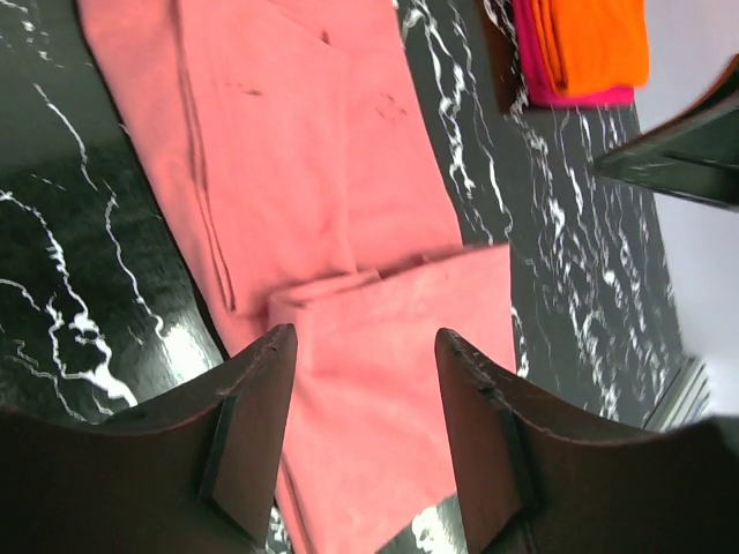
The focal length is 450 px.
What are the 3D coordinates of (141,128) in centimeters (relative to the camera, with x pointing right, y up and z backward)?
(-12.2, 8.1, -23.6)

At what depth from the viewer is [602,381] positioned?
55.8 cm

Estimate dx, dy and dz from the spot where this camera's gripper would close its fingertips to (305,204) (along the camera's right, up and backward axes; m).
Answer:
(-0.040, 0.068, -0.136)

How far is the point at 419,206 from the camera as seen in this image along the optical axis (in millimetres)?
360

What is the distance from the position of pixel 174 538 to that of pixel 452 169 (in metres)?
0.368

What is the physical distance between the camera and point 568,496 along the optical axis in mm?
55

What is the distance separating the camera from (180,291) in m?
0.256

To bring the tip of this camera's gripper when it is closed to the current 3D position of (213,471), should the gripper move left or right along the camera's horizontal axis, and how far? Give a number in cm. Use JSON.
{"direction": "left", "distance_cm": 2.5}

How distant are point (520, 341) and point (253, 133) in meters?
0.325

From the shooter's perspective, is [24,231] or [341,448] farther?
[341,448]

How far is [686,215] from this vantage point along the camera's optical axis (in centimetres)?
66.9

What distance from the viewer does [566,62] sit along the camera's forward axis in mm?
434

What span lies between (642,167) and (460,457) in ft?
0.818

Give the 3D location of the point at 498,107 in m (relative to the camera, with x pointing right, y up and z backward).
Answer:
(0.123, 0.168, -0.434)

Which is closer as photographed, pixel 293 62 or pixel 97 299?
pixel 97 299

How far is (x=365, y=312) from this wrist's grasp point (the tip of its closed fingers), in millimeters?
146

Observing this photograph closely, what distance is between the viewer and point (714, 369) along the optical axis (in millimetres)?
769

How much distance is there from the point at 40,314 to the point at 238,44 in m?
0.183

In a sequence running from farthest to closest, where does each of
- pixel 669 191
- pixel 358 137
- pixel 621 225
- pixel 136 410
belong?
pixel 621 225, pixel 358 137, pixel 669 191, pixel 136 410

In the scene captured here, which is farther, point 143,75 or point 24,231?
point 143,75

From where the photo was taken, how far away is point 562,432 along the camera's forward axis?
0.219 ft

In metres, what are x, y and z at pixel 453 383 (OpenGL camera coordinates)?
(0.023, -0.028, -0.124)

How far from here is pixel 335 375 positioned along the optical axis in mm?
276

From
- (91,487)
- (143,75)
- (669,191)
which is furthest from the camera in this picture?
(669,191)

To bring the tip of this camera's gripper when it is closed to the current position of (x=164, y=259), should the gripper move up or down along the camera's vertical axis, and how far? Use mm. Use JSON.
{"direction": "up", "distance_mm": 32}

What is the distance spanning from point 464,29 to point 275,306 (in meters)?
0.315

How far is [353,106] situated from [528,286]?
10.19 inches
